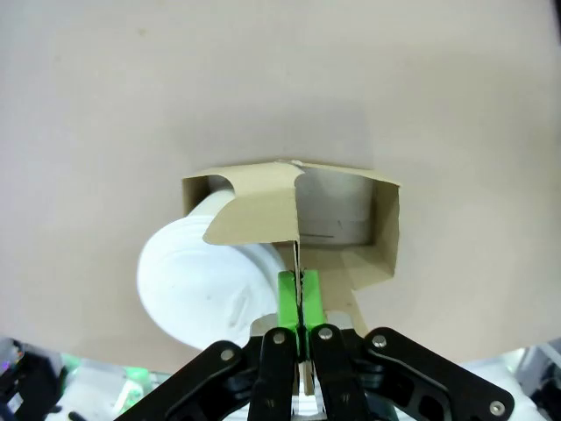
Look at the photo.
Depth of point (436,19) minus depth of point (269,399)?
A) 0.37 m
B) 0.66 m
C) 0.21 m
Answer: C
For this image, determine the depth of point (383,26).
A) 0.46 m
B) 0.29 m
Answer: B
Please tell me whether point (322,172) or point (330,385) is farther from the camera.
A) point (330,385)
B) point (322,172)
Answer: B
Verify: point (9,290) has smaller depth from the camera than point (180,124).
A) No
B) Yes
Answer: A
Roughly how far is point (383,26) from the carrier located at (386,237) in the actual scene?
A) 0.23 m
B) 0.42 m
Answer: A
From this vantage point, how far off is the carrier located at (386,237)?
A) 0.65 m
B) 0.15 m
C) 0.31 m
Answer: C
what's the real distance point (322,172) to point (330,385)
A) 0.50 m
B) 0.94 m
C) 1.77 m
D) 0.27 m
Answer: D
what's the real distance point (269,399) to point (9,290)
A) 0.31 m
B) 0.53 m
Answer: B
